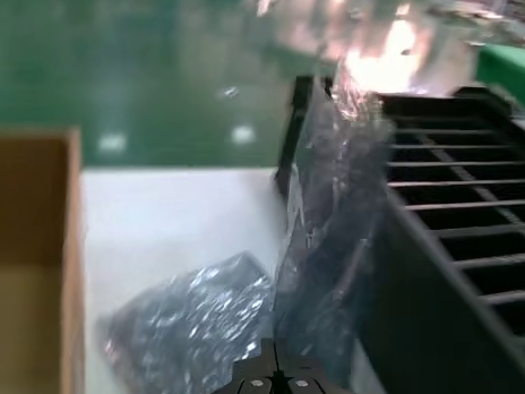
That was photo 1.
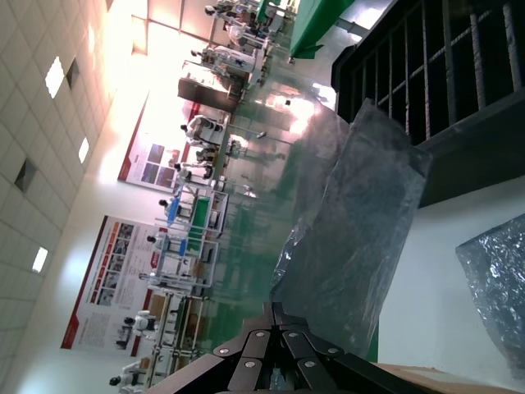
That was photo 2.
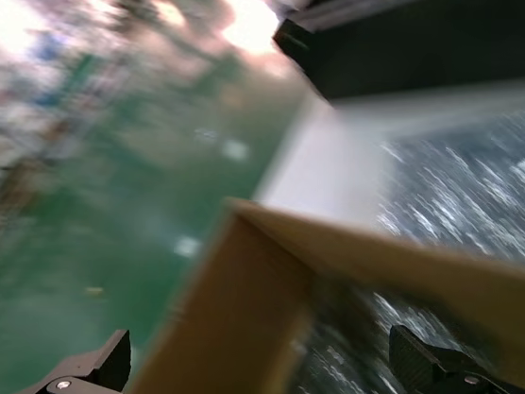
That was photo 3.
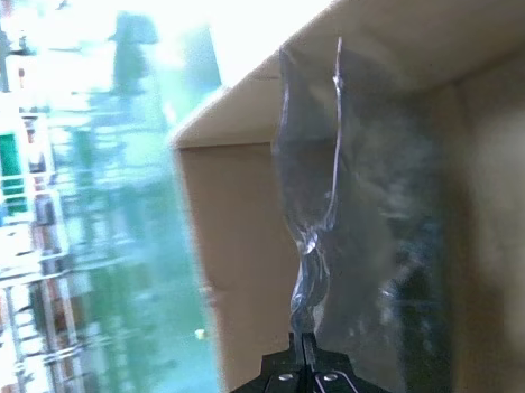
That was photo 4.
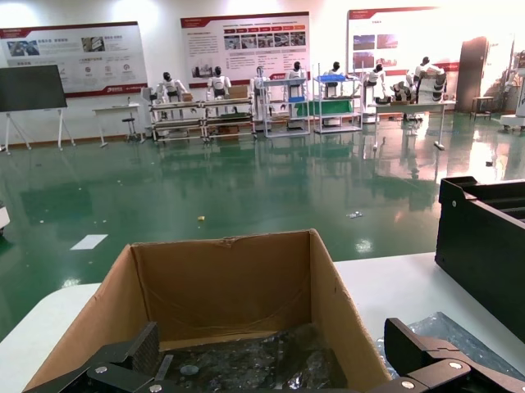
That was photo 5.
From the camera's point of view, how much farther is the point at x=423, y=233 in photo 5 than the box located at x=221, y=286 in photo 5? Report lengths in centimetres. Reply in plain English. 208.2 centimeters.
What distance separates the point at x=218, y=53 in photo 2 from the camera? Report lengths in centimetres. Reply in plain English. About 583.7 centimeters from the camera.
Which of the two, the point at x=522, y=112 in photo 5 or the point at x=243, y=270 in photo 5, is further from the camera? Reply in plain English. I think the point at x=522, y=112 in photo 5.
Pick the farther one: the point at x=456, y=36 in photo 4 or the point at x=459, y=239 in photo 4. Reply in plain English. The point at x=459, y=239 in photo 4 is the more distant one.
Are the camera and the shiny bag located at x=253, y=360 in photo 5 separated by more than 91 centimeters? No
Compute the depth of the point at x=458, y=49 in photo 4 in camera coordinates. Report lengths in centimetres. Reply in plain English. I'd say 23.5 centimeters.
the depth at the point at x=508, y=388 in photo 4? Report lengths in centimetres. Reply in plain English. Approximately 28.0 centimeters.
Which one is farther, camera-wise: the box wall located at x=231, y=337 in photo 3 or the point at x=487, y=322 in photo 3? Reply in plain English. The box wall located at x=231, y=337 in photo 3 is further away.
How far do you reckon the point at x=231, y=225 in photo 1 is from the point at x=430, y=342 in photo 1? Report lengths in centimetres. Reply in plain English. Looks like 27.6 centimeters.
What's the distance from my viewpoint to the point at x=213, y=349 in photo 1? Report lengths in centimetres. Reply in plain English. About 39.5 centimeters from the camera.
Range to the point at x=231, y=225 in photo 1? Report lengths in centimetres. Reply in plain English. The point at x=231, y=225 in photo 1 sits about 54.9 centimeters away.
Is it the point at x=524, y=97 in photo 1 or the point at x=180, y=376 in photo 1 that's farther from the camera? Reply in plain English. Looks like the point at x=524, y=97 in photo 1.
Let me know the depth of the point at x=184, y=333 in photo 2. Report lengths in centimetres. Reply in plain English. It's 576.6 centimeters away.
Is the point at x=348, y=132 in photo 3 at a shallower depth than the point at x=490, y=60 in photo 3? No
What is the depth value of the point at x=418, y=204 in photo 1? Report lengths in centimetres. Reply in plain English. About 46.3 centimeters.
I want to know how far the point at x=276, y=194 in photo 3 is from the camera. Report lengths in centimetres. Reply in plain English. Depth: 55.6 centimeters.
